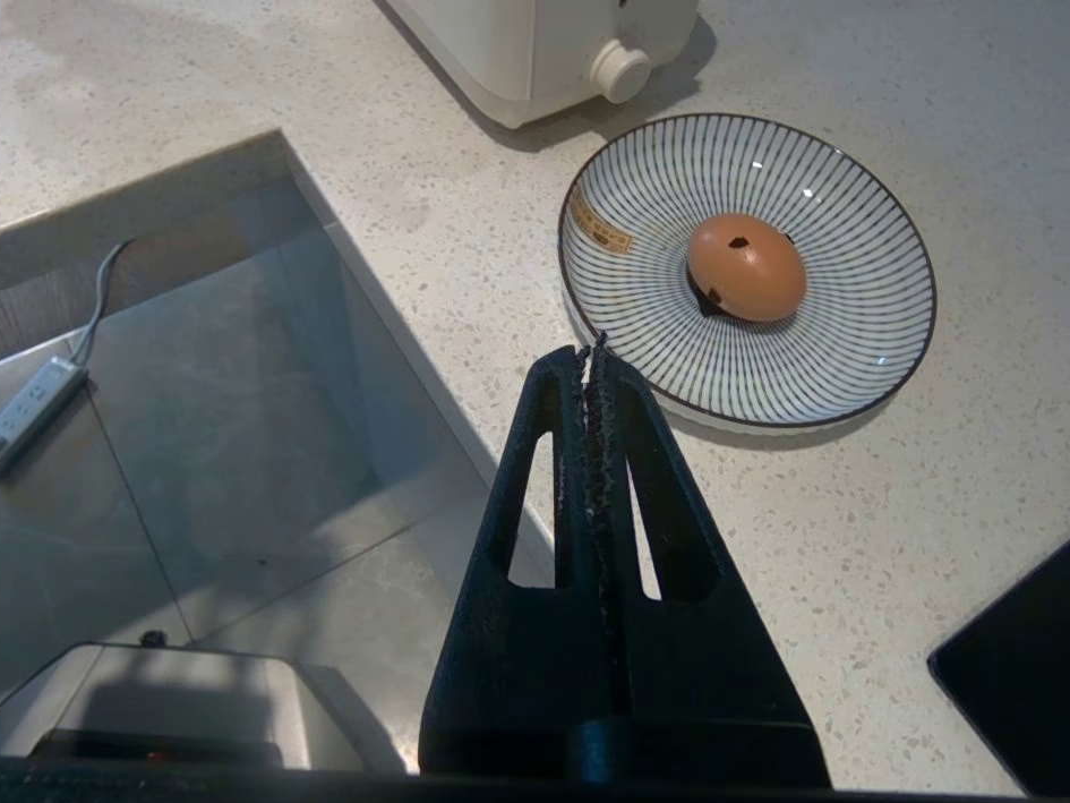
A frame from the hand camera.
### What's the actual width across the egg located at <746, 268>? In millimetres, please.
I'd estimate 52 millimetres.

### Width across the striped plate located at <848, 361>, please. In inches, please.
7.1 inches or so.

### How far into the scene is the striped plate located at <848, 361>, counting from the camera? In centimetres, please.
Its depth is about 34.7 centimetres.

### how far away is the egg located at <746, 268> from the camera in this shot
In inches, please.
12.7 inches, roughly.

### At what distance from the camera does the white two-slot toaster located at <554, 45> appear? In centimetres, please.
It's roughly 34.3 centimetres from the lens.

